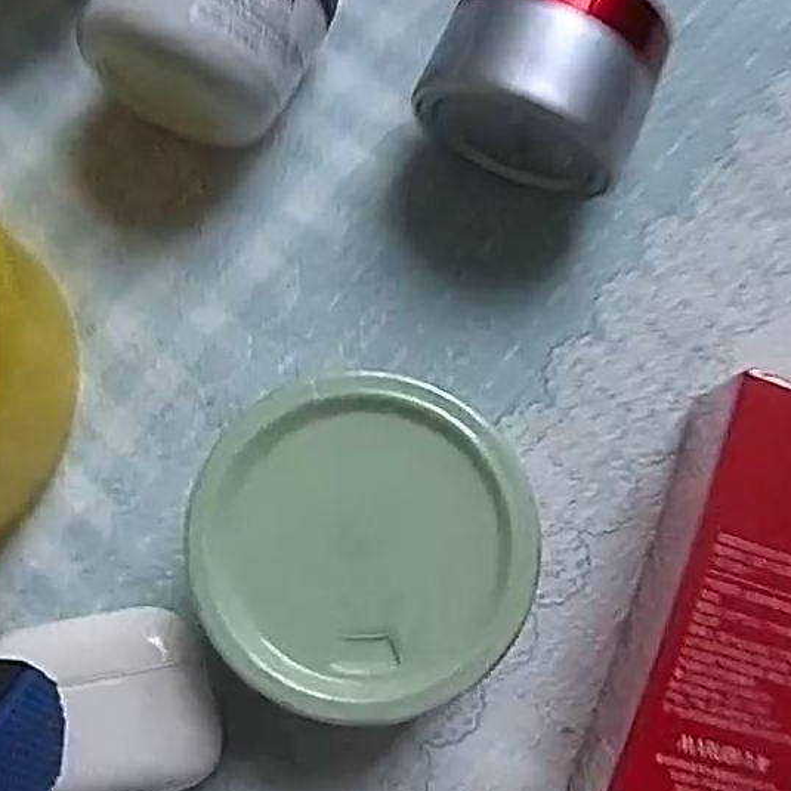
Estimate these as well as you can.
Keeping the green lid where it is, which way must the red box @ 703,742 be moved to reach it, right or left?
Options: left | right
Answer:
left
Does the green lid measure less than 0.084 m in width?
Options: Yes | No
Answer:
Yes
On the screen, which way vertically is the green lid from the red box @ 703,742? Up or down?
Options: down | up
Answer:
up
